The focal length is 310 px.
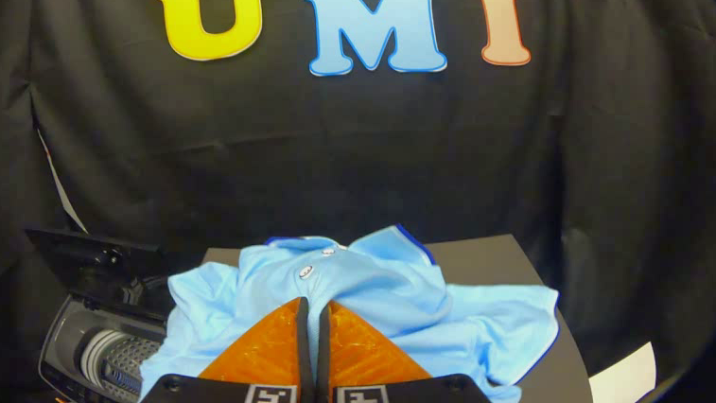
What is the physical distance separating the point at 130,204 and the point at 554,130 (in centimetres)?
139.2

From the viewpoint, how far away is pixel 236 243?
99.2 centimetres

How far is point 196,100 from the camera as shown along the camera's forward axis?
736 mm

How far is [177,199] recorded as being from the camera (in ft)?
2.832

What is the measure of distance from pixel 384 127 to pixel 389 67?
189mm

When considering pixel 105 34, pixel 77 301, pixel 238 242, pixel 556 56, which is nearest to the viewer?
pixel 77 301

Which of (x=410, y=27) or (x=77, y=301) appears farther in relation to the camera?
(x=410, y=27)

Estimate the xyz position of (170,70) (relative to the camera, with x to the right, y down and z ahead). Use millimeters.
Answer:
(-513, -415, 672)

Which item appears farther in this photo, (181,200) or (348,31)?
(181,200)

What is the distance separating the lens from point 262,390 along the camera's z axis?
74 millimetres

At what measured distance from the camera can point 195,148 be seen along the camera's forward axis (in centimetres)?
80.2

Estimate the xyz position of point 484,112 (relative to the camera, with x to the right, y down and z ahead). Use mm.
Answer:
(375, -287, 813)

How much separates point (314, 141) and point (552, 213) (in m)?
0.872

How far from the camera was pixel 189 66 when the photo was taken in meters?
0.683

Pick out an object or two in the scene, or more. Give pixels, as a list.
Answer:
- shirt (388, 295)
- dark table (562, 386)
- washing machine (104, 348)

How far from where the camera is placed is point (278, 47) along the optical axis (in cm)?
69.4

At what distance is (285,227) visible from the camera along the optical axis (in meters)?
0.986

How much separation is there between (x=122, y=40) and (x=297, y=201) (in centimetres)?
79.2
